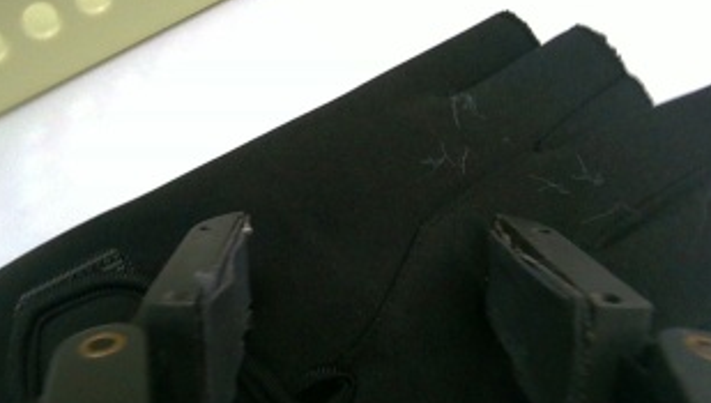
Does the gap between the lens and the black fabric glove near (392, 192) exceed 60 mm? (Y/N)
Y
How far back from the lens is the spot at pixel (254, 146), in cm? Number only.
12
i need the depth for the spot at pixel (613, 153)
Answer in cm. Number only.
12
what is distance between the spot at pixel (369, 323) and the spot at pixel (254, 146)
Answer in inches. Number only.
2
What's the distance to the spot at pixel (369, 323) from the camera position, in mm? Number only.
95
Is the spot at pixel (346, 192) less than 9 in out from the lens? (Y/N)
Y
